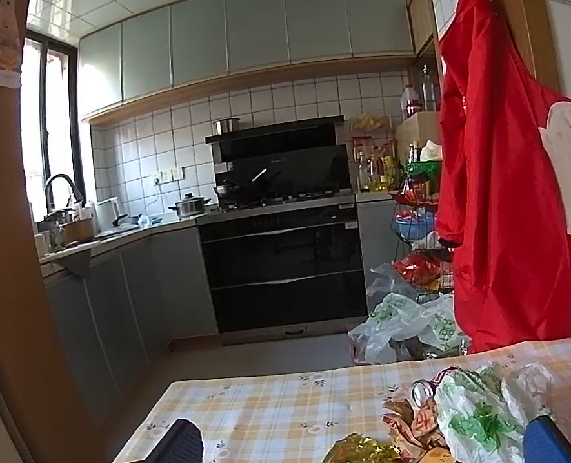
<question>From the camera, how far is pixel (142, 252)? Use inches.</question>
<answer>The camera is 86.0 inches from pixel (142, 252).</answer>
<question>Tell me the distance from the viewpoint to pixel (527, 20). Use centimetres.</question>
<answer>I'd estimate 65.6 centimetres.</answer>
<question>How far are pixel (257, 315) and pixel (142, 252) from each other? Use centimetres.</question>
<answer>Best guess: 77.4 centimetres.</answer>
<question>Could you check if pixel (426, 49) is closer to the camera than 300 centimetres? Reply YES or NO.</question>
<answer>YES</answer>
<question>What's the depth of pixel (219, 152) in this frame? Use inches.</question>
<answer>105.1 inches.</answer>
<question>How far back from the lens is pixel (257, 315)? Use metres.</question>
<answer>The camera is 2.322 metres from pixel (257, 315).</answer>
